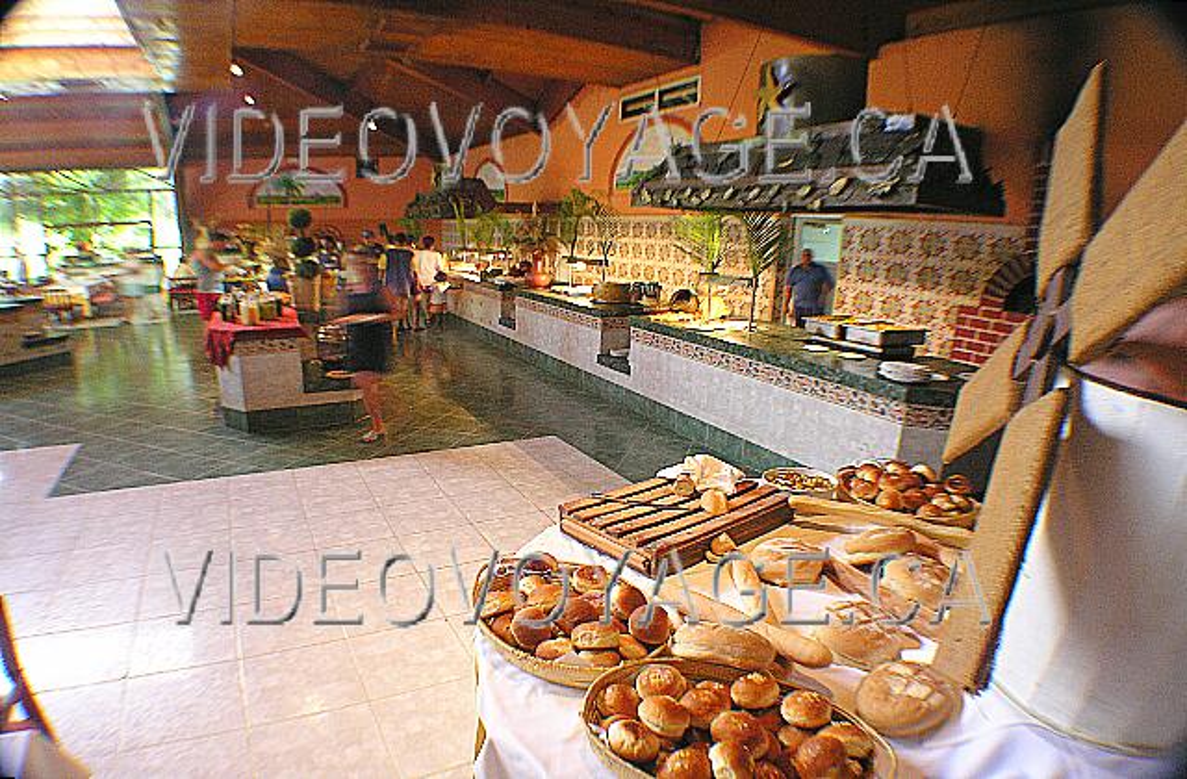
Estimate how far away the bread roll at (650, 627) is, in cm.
152.5
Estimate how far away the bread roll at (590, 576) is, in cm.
175.0
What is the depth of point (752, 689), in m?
1.30
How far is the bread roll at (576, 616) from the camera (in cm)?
159.0
